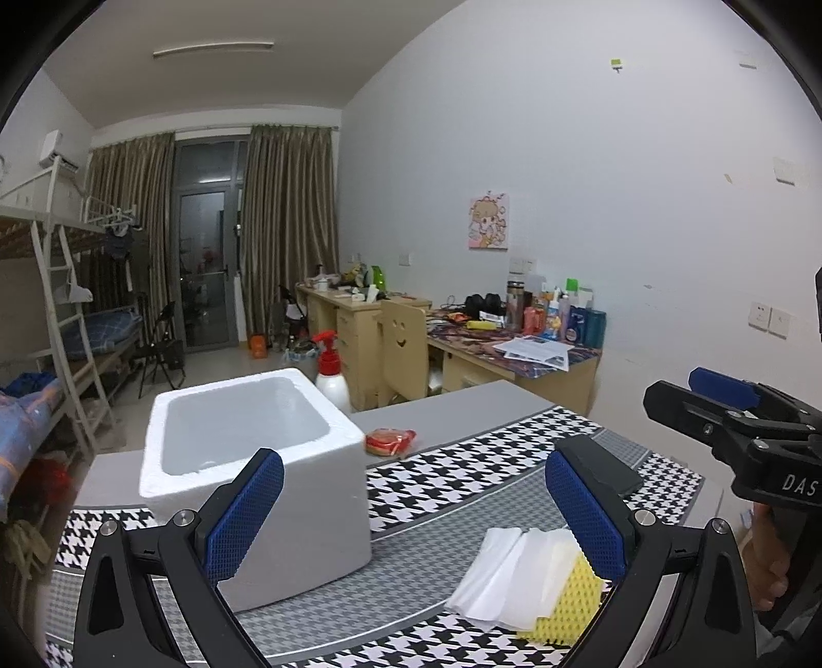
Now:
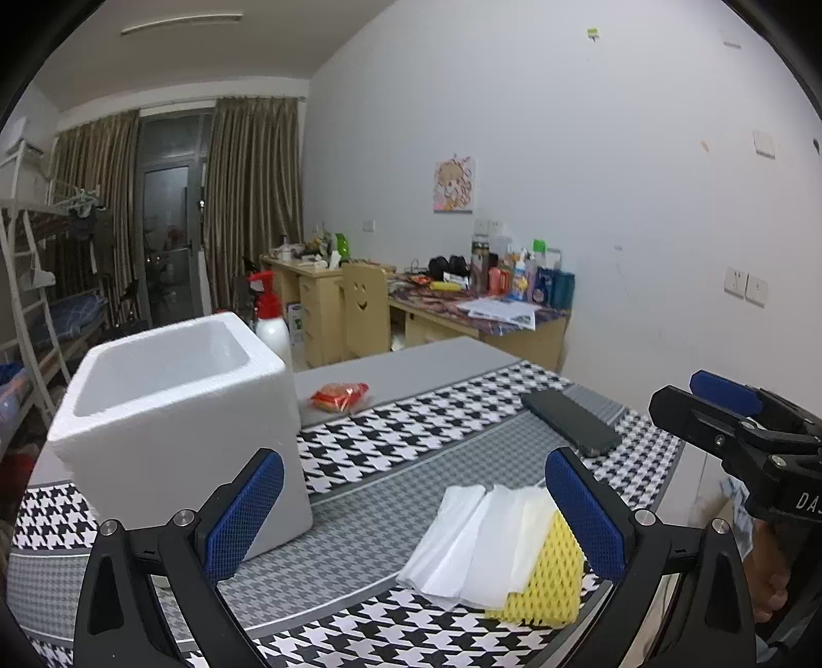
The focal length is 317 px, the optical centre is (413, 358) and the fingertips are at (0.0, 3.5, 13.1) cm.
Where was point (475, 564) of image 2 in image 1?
[511, 593]
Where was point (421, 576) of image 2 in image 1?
[465, 604]
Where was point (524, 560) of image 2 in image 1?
[552, 591]
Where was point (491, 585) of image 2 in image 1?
[524, 610]
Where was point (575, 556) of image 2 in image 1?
[594, 588]
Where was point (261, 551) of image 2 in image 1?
[323, 582]
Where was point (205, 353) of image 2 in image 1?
[271, 406]
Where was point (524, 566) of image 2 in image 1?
[551, 596]
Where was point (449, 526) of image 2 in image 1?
[490, 562]
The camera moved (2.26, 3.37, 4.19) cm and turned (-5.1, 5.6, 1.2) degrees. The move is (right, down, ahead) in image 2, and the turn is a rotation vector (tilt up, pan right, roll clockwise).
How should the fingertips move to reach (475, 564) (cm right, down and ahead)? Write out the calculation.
Match in image 1: (511, 593)
Lens distortion: too large to triangulate
Estimated depth ≈ 19.0 cm
Right of the camera ≈ 4.4 cm
Down from the camera ≈ 14.8 cm
Offset = (right, down, depth) − fingertips = (4.4, 14.8, 19.0) − (0.0, 3.5, 13.1) = (4.4, 11.3, 5.9) cm
If I closed now, would that point be between the fingertips? no
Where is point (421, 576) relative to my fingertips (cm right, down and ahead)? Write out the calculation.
Match in image 1: (465, 604)
Lens distortion: too large to triangulate
Estimated depth ≈ 19.0 cm
Right of the camera ≈ 0.5 cm
Down from the camera ≈ 15.8 cm
Offset = (right, down, depth) − fingertips = (0.5, 15.8, 19.0) − (0.0, 3.5, 13.1) = (0.5, 12.3, 5.9) cm
If I closed now, would that point be between the fingertips? no
